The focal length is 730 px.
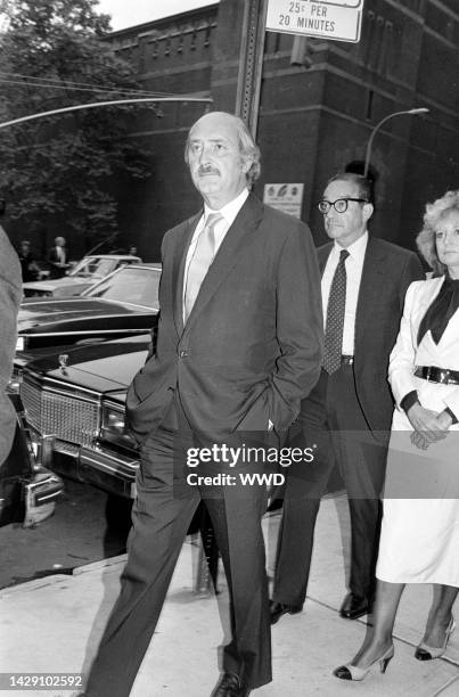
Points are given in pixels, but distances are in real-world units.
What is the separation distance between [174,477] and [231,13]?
3243 centimetres

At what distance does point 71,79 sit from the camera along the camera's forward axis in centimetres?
3294

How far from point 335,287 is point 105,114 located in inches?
1342

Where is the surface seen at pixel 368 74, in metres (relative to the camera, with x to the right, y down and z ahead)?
(5.87, -11.57, 31.02)

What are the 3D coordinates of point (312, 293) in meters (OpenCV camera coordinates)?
(0.26, -0.17, 2.31)

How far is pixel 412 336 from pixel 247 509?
3.18 ft

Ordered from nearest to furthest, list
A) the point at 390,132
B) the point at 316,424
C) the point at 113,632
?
the point at 113,632 → the point at 316,424 → the point at 390,132

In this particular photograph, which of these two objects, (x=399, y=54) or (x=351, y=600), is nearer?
(x=351, y=600)

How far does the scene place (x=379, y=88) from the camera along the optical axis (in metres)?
32.1

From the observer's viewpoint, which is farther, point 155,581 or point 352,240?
point 352,240

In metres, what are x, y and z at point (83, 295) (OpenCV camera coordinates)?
(-1.44, -0.52, 7.25)

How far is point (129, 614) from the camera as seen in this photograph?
90.0 inches

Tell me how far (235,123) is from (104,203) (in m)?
32.8

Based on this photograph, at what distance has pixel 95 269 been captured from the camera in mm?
16953

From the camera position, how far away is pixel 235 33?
104 feet

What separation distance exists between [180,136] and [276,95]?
6.69 metres

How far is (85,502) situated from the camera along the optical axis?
5.16 m

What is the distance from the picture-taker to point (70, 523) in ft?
15.4

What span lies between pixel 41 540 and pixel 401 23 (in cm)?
3340

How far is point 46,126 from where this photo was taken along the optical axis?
34469 millimetres

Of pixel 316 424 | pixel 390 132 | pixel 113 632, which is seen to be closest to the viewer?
pixel 113 632

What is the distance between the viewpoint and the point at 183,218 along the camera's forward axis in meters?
34.5
